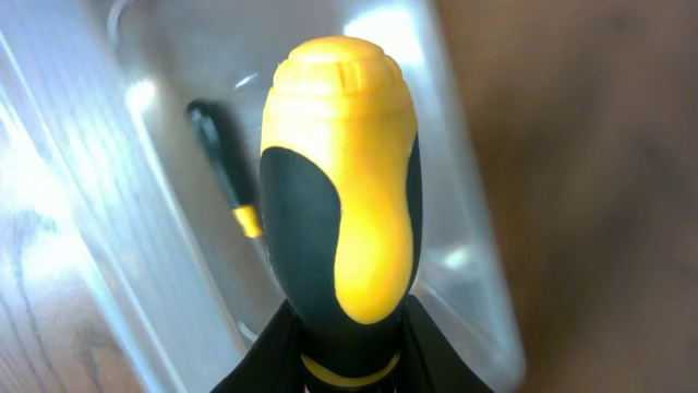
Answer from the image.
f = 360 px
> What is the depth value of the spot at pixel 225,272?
Somewhere near 26.2 centimeters.
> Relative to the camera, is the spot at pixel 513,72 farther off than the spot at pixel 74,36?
Yes
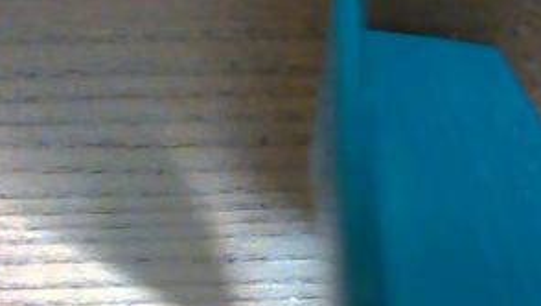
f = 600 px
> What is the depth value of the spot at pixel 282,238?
Somewhere near 9.5 centimeters.
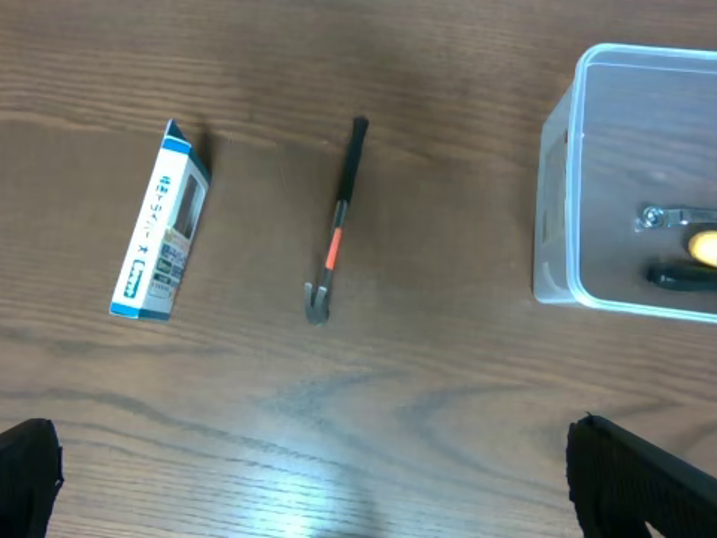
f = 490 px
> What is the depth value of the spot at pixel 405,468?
Somewhere near 39.0 centimeters.
